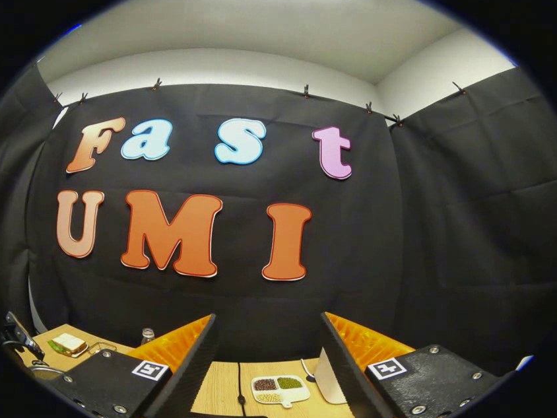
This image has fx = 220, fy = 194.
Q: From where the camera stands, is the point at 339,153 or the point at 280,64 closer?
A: the point at 339,153
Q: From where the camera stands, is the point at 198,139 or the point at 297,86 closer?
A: the point at 198,139
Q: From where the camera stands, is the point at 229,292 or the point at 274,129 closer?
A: the point at 229,292
